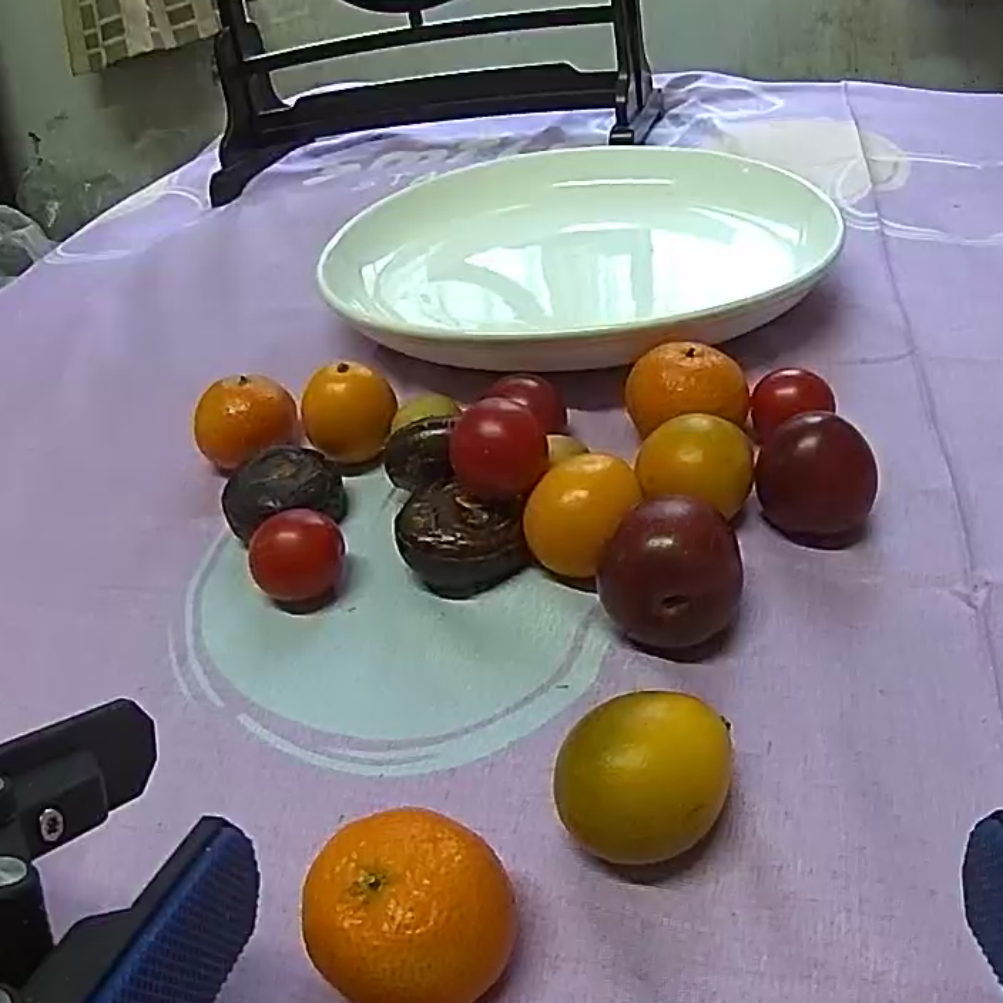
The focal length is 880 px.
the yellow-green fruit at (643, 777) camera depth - 18 cm.
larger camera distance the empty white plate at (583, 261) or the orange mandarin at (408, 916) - The empty white plate.
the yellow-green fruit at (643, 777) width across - 4 cm.
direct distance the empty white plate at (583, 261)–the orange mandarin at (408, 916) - 36 cm.
